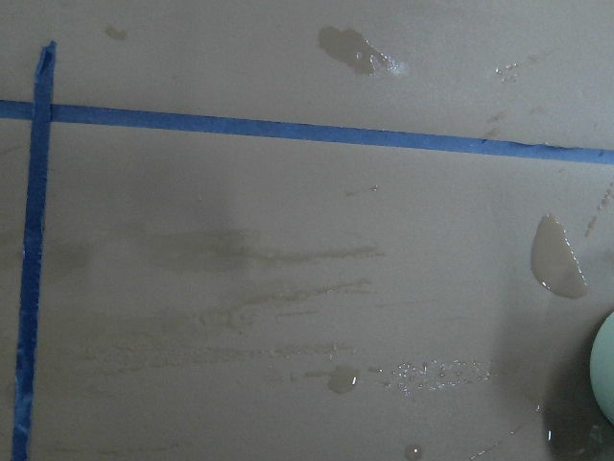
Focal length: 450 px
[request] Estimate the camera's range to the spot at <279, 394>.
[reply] 10.5 inches
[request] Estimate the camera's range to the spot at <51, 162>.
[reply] 9.9 inches
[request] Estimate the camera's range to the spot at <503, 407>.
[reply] 11.4 inches
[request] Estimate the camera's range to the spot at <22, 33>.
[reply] 9.8 inches
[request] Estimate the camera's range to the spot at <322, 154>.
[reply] 10.9 inches
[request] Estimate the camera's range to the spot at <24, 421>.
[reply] 9.6 inches
